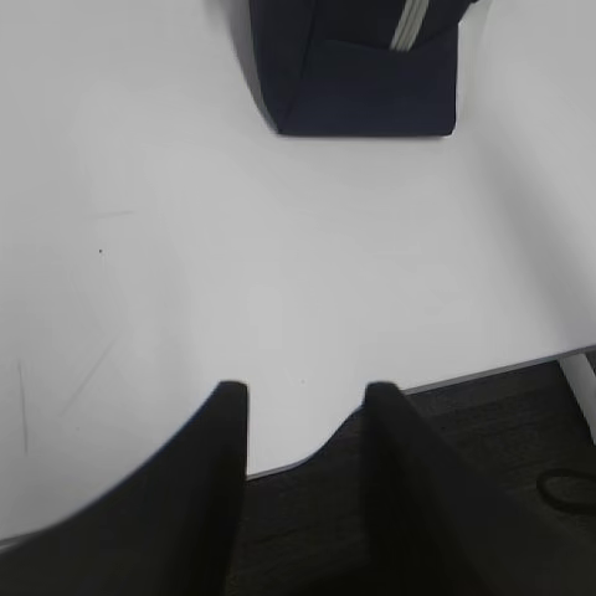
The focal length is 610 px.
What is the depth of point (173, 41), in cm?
47.6
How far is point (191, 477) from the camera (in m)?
0.08
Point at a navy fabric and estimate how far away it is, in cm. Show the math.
Pixel: (332, 77)
Opposite edges: (257, 68), (456, 68)
Span in the image = 456 - 257 = 199 px
Physical span ~ 14.1 cm
Depth = focal length * physical span / span in the image = 610 * 14.1 / 199 = 43.2 cm
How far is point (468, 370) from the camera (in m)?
0.37
